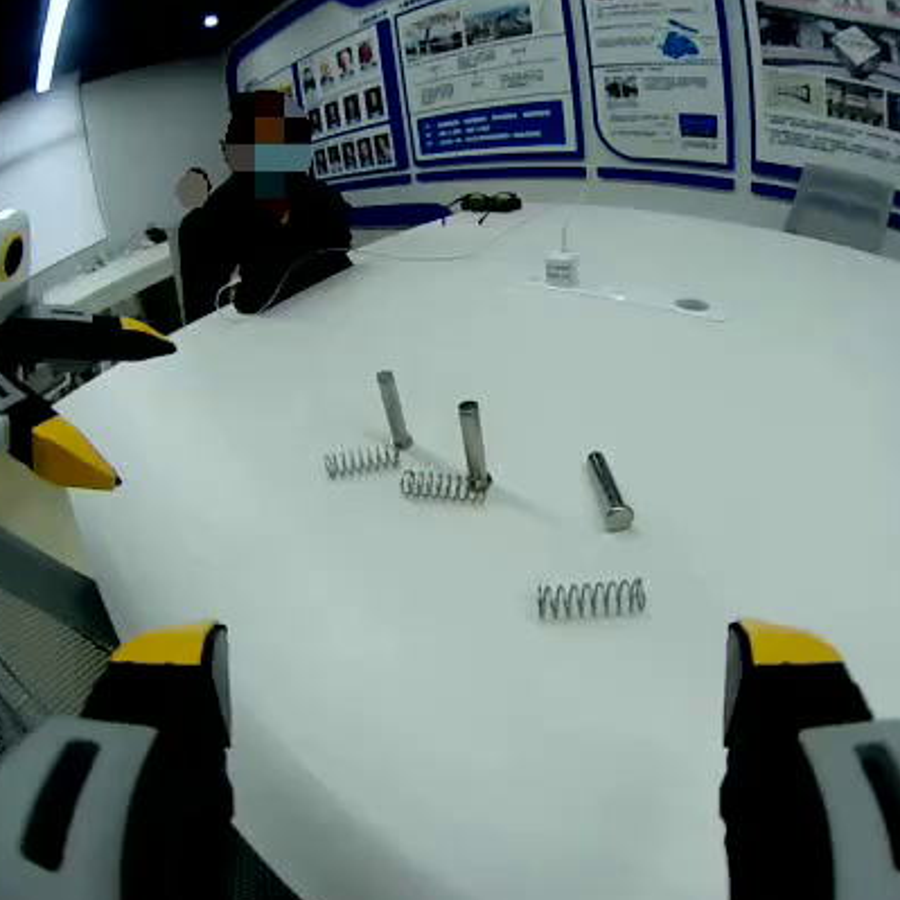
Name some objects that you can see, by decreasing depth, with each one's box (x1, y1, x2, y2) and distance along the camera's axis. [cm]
gray mesh chair: [785, 165, 893, 253]; 121.7 cm
metal pin: [377, 370, 413, 451]; 33.2 cm
metal spring: [325, 444, 402, 478]; 33.0 cm
metal spring: [402, 469, 487, 503]; 29.6 cm
metal pin: [458, 402, 492, 492]; 28.8 cm
metal pin: [586, 451, 634, 532]; 24.6 cm
metal spring: [537, 577, 647, 620]; 21.3 cm

